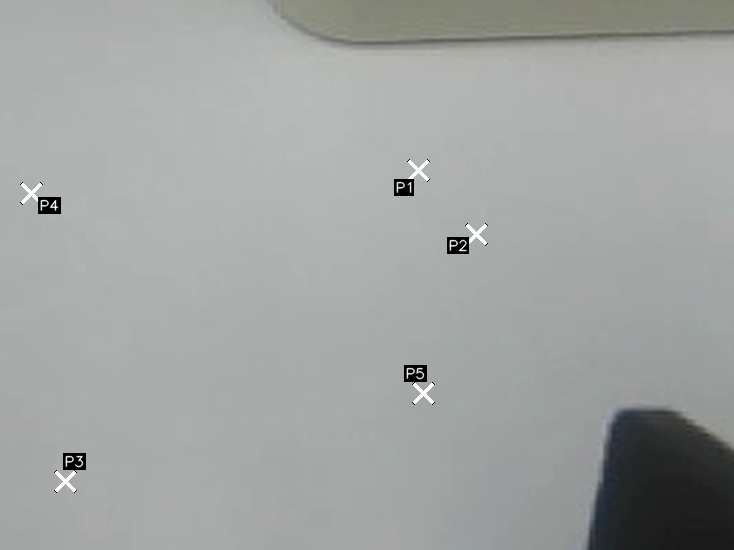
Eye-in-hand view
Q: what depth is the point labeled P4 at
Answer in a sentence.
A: Measured from the camera, the point labeled P4 is 377 millimeters away.
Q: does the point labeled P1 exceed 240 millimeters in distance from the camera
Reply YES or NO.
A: YES
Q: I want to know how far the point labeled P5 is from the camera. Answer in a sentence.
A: The distance between the camera and the point labeled P5 comes out to 366 millimeters.
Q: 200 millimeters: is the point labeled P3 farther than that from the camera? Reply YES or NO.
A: YES
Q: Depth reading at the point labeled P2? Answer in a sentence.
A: The depth at the point labeled P2 is 391 millimeters.
